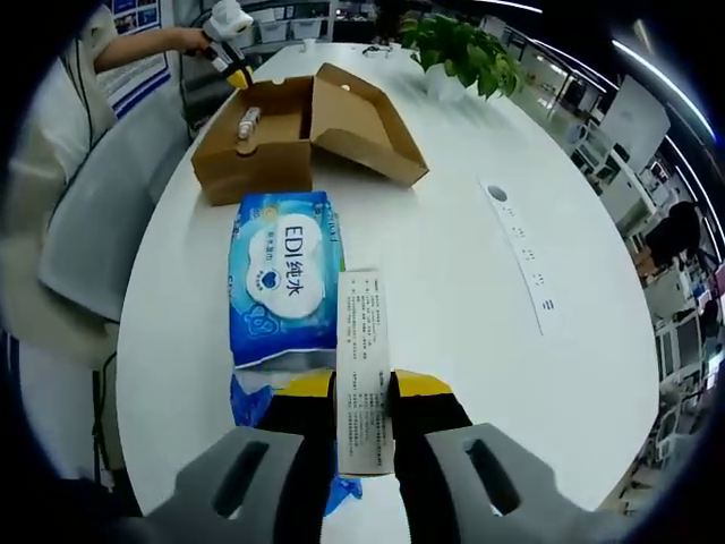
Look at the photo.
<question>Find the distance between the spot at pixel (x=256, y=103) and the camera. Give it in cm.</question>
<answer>39.0</answer>
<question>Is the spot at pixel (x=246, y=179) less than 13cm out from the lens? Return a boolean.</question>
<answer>False</answer>
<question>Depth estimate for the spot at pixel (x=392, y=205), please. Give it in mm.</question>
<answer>316</answer>
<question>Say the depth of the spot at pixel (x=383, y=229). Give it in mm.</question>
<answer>294</answer>
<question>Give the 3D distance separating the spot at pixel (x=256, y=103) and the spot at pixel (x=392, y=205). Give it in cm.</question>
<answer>39.1</answer>
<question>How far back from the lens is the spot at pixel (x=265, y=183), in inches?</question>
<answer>10.7</answer>
